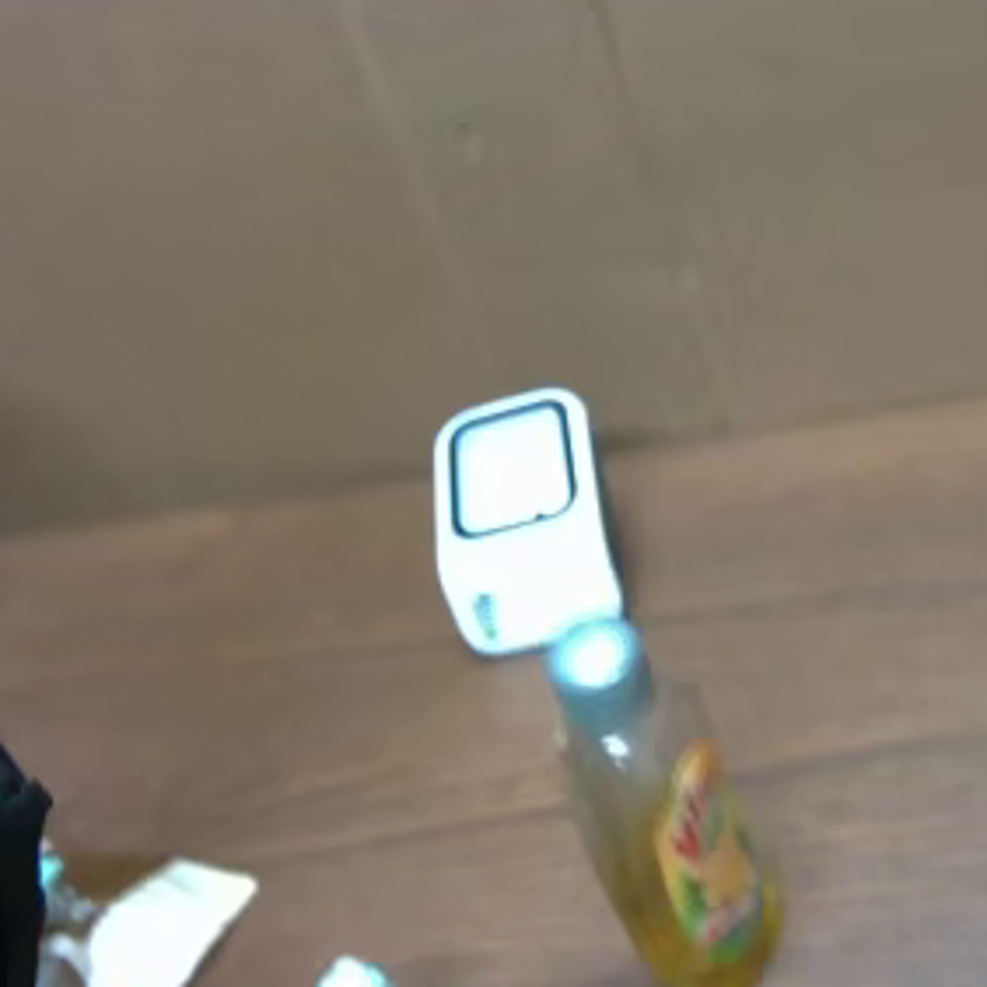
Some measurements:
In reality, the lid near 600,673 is 2.9 cm wide.
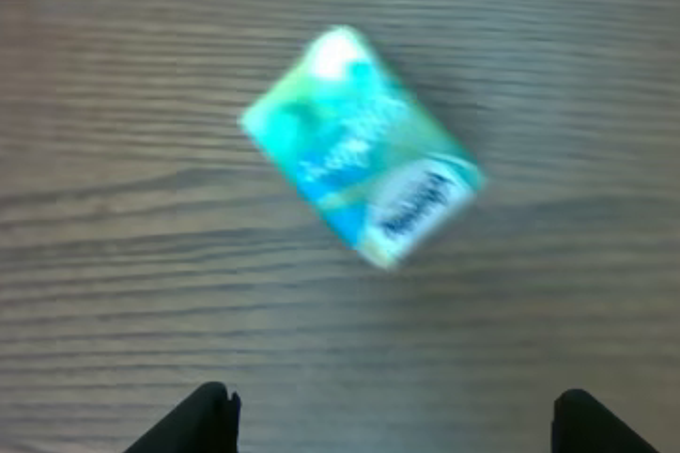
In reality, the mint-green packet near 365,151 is 4.8 cm wide.
